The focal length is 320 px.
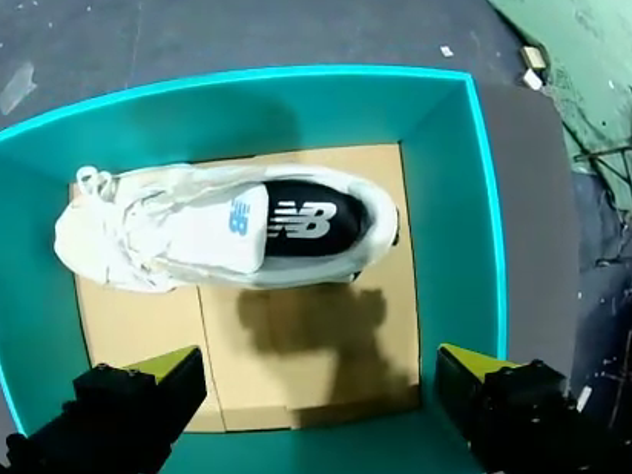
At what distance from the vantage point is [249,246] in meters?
0.197

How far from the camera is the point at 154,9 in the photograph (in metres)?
1.036

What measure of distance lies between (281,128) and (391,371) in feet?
0.834

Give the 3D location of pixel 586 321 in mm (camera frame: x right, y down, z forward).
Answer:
(1438, 454, 1243)

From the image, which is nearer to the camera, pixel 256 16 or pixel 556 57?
pixel 256 16

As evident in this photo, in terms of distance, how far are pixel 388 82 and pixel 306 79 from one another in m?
0.052

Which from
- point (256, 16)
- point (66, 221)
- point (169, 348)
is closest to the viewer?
point (66, 221)

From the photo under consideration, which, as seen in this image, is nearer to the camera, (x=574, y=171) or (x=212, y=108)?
(x=212, y=108)

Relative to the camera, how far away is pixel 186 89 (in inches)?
6.41

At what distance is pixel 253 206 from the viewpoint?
207 millimetres

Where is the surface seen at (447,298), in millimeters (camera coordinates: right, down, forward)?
(107, 50, 248)

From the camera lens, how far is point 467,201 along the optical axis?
0.680 ft

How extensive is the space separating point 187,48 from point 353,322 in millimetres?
1250

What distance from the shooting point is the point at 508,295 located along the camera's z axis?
33.1 centimetres

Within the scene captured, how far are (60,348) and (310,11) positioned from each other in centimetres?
139.5

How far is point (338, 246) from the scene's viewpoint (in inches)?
10.15

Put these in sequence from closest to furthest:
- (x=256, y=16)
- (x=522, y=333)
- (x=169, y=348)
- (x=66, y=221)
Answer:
1. (x=66, y=221)
2. (x=169, y=348)
3. (x=522, y=333)
4. (x=256, y=16)

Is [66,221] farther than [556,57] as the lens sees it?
No

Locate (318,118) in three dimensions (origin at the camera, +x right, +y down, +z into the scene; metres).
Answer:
(0.002, -0.088, 0.233)

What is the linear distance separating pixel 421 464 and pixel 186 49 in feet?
4.581

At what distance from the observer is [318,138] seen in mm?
275

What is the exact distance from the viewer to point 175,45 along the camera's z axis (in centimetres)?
105.7

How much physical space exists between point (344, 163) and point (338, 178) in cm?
9.4
